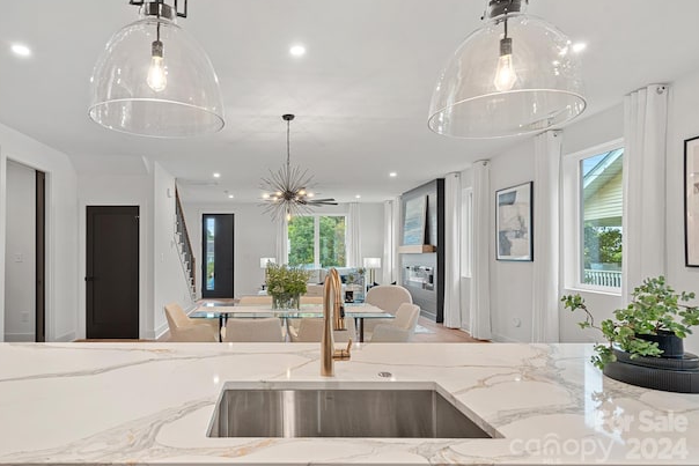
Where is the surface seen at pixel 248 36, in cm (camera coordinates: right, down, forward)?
(-59, -115, 259)

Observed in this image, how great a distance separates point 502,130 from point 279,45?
1668 millimetres

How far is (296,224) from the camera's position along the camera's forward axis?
39.0 feet

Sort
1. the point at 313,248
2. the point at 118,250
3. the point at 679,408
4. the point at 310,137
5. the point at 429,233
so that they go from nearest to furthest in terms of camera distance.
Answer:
the point at 679,408, the point at 310,137, the point at 118,250, the point at 429,233, the point at 313,248

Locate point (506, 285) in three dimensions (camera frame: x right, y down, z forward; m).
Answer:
(2.03, 0.68, 5.83)

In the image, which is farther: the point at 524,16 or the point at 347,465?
the point at 524,16

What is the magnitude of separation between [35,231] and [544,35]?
20.6 ft

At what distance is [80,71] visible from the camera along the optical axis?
307 cm

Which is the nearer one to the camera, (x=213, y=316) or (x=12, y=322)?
(x=213, y=316)

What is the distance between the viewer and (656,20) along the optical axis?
2.46m

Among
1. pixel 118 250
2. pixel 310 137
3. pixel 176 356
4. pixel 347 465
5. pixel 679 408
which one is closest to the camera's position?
pixel 347 465

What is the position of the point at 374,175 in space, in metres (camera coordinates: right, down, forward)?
(0.42, -0.98, 7.59)

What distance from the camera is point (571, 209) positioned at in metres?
4.59

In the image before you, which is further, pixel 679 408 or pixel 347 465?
pixel 679 408

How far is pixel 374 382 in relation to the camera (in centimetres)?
131

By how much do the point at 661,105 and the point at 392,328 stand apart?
8.56 ft

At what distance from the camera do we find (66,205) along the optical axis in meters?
5.91

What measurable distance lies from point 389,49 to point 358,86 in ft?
2.14

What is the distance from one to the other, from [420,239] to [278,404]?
7521mm

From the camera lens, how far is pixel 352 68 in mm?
3083

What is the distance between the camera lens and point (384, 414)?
1.31 m

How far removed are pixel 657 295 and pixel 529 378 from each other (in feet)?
1.40

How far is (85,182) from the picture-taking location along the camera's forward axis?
20.5ft
